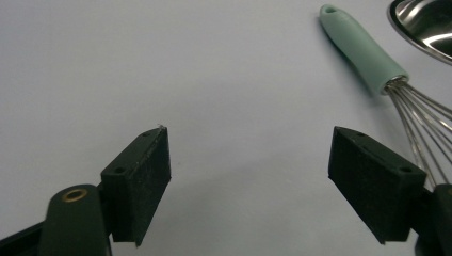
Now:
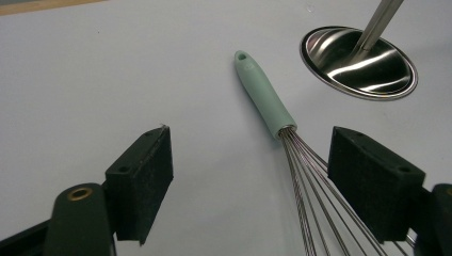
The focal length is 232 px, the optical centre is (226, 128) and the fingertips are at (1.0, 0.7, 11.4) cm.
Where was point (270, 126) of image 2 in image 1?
[371, 80]
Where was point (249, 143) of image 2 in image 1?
[344, 98]
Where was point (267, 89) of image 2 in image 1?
[366, 40]
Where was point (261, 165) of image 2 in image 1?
[360, 121]
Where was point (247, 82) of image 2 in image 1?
[339, 36]
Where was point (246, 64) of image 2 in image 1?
[336, 17]
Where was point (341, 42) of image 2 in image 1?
[440, 4]
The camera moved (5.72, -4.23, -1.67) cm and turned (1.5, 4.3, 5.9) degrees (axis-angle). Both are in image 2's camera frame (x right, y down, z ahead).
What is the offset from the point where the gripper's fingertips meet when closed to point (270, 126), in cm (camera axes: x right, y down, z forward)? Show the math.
Same point in image 1: (371, 80)
Lens distortion: small
Corrected for the turn = (371, 80) rotated by (-1.5, -4.3, -5.9) degrees = (342, 75)
Parallax in x = 342 - 270 = 72 px
Pixels from centre = 342 - 226 = 116 px
Depth = (focal length * move right - pixels from centre * move ahead) / parallax = (232 * 5.72 - 116 * (-1.67)) / 72 = (1327.04 - (-193.72)) / 72 = 1520.76 / 72 = 21.1 cm
Right of the camera = (x - centre x) * depth / focal length = (270 - 226) * 21.1 / 232 = 4.0 cm
Down from the camera = (y - centre y) * depth / focal length = (126 - 128) * 21.1 / 232 = -0.2 cm
Offset = (right, down, depth) - fingertips = (4.0, -0.2, 21.1) - (1.0, 0.7, 11.4) = (3.0, -0.9, 9.7) cm
Is that point where the fingertips would close? no
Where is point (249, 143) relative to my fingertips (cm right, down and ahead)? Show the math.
Same point in image 1: (344, 98)
Lens distortion: small
Corrected for the turn = (344, 98) rotated by (-1.5, -4.3, -5.9) degrees = (319, 94)
Parallax in x = 319 - 249 = 70 px
Pixels from centre = 319 - 226 = 93 px
Depth = (focal length * move right - pixels from centre * move ahead) / parallax = (232 * 5.72 - 93 * (-1.67)) / 70 = (1327.04 - (-155.31)) / 70 = 1482.35 / 70 = 21.2 cm
Right of the camera = (x - centre x) * depth / focal length = (249 - 226) * 21.2 / 232 = 2.1 cm
Down from the camera = (y - centre y) * depth / focal length = (143 - 128) * 21.2 / 232 = 1.4 cm
Offset = (right, down, depth) - fingertips = (2.1, 1.4, 21.2) - (1.0, 0.7, 11.4) = (1.1, 0.7, 9.8) cm
Is that point where the fingertips would close? no
